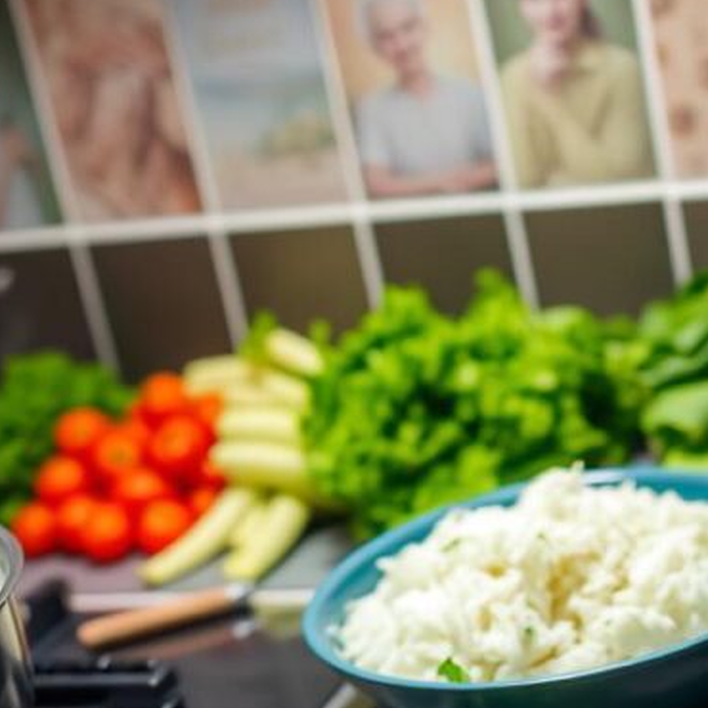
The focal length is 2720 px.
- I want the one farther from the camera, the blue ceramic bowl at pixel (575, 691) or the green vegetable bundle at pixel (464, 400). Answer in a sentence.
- Comparing the green vegetable bundle at pixel (464, 400) and the blue ceramic bowl at pixel (575, 691), the more distant object is the green vegetable bundle.
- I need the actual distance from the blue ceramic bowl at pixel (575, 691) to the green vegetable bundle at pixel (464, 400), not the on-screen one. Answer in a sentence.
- As the crow flies, the blue ceramic bowl at pixel (575, 691) to the green vegetable bundle at pixel (464, 400) is 0.324 meters.
